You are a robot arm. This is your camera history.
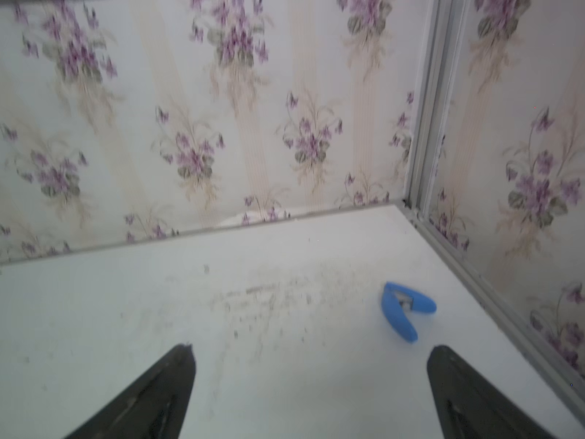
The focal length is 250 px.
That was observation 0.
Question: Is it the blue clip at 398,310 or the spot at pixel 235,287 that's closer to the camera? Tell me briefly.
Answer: The blue clip at 398,310, I think.

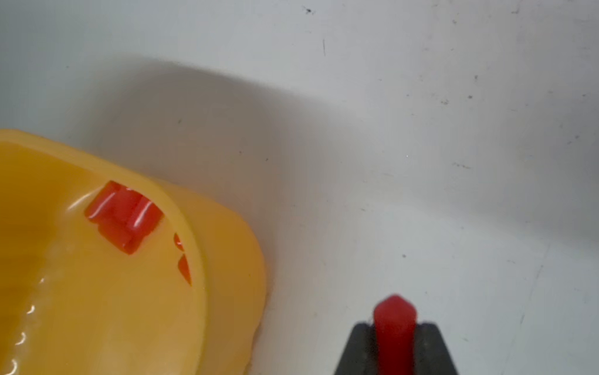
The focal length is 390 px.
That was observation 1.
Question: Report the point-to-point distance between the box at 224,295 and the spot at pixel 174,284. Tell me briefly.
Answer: About 0.073 m, straight-line.

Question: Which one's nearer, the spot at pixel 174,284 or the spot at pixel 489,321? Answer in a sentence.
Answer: The closer one is the spot at pixel 489,321.

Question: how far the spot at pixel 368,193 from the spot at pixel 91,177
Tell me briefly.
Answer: Close to 0.165 m.

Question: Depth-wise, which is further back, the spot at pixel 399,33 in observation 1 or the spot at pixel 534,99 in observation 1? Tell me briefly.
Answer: Farther: the spot at pixel 399,33 in observation 1

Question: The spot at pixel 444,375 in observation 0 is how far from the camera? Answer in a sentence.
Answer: It's 0.084 m away.

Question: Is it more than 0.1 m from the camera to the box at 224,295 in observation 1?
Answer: Yes

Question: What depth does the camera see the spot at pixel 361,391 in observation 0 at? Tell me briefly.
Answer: About 0.228 m from the camera.

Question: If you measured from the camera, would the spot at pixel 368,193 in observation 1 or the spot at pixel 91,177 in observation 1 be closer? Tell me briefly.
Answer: The spot at pixel 368,193 in observation 1, it seems.

